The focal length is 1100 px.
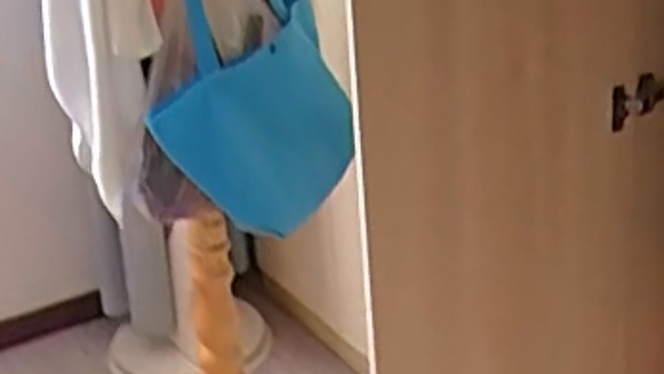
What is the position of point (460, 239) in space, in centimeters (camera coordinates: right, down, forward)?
(15.4, 6.3, 130.7)

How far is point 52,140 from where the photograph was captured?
7.270 ft

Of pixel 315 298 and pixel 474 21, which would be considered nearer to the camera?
pixel 474 21

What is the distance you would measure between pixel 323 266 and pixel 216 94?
57.7 centimetres

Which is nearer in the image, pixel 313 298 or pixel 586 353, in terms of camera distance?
pixel 586 353

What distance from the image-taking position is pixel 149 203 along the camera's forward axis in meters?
1.48

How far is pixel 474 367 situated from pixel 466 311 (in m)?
0.07

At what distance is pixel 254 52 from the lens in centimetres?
146.6

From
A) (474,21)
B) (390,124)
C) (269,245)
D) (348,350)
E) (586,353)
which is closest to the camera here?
(474,21)

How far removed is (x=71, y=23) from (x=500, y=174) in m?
0.61

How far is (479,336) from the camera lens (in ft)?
4.42

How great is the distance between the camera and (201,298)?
1673 millimetres

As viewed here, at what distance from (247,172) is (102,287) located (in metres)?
0.85

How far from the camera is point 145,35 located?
1.47m

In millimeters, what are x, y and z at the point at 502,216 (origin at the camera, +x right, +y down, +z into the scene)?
(208, 36, 1332)

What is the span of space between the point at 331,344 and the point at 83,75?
2.531 ft

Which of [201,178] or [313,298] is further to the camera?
[313,298]

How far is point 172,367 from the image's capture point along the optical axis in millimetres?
2069

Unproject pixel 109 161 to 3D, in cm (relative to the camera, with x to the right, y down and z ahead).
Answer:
(-30.2, -3.5, 150.3)

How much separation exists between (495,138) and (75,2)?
23.19 inches

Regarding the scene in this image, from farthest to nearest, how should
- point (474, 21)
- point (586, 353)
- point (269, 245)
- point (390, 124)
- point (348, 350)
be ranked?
1. point (269, 245)
2. point (348, 350)
3. point (586, 353)
4. point (390, 124)
5. point (474, 21)

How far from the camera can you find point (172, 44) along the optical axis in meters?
1.46

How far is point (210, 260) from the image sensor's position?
65.39 inches
